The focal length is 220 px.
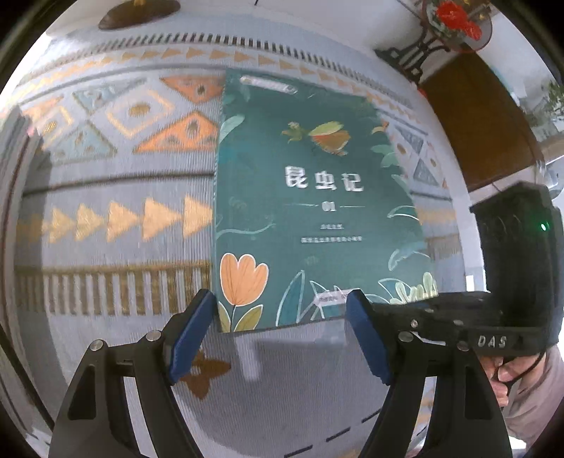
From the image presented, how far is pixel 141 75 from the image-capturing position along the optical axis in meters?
0.13

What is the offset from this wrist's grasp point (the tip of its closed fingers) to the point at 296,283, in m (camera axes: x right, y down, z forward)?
(0.011, -0.004, 0.003)

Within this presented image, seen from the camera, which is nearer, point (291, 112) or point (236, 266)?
point (236, 266)

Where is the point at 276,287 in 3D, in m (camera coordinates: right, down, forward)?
(-0.002, 0.032, 0.129)

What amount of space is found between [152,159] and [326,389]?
0.22 metres

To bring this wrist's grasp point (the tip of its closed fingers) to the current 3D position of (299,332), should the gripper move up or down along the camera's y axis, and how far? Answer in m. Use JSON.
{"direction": "down", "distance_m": 0.033}

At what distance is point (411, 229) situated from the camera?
0.577ft

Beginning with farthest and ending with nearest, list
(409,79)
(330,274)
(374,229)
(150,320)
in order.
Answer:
(409,79)
(374,229)
(330,274)
(150,320)

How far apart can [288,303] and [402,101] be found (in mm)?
414

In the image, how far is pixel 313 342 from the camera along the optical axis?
14.1 centimetres

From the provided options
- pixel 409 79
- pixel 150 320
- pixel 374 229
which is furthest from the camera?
pixel 409 79

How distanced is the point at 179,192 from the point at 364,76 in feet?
1.12

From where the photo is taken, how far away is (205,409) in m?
0.10

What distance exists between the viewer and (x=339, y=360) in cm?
14.5

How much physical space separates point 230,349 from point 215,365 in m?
0.01

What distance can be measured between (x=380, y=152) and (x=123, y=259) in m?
0.24

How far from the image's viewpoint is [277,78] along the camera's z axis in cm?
18.2

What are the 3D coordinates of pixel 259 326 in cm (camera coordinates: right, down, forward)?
(-1.2, 5.5, 12.1)

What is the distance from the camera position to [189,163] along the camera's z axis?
135 millimetres

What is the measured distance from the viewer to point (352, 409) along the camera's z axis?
0.14 meters

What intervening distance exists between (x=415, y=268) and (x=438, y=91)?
60.1cm

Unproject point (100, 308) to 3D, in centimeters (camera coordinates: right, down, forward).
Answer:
(-11.0, 4.5, 9.3)

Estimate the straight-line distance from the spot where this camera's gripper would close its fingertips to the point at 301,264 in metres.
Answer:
0.02

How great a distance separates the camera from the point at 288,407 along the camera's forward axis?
0.400ft

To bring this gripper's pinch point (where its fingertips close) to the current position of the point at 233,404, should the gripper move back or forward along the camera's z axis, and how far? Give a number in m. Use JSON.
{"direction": "back", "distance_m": 0.021}

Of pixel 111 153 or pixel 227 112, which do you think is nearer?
pixel 111 153

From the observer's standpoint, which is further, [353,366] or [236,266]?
[353,366]
